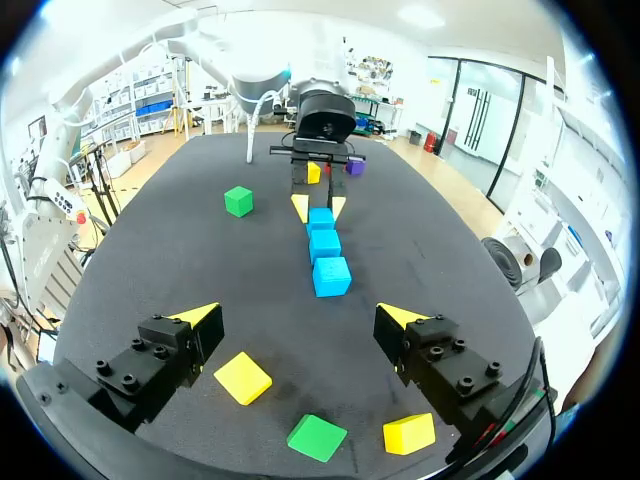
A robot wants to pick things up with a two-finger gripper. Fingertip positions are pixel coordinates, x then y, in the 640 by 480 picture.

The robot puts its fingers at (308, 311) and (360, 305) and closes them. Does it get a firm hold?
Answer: No

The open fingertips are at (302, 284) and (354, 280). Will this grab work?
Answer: Yes

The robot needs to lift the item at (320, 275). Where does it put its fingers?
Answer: [[304, 283], [352, 280]]

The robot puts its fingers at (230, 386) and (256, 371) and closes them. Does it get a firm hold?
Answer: No

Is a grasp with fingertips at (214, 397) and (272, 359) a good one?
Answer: Yes

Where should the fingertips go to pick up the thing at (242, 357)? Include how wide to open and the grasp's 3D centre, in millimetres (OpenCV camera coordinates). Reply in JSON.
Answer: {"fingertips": [[225, 359], [271, 405]], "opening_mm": 54, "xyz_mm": [-46, 118, 131]}

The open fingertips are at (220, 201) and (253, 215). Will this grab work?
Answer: Yes

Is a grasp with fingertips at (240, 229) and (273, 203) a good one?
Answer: No

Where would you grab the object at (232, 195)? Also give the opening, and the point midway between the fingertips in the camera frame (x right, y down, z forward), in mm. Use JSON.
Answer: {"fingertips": [[221, 218], [255, 195]], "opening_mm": 74, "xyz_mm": [-99, -39, 302]}

